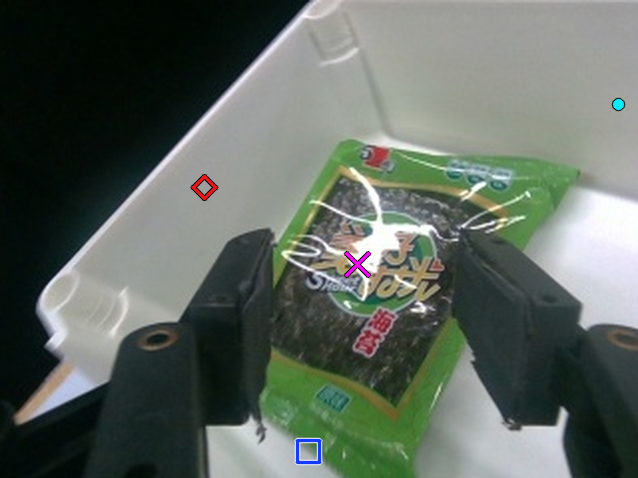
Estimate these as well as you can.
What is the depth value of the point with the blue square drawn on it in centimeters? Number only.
17.3

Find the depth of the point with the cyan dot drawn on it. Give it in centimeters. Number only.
15.1

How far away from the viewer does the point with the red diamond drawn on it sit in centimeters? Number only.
20.2

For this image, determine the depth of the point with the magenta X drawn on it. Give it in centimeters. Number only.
18.9

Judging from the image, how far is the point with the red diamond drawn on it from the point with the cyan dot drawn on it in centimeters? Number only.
17.0

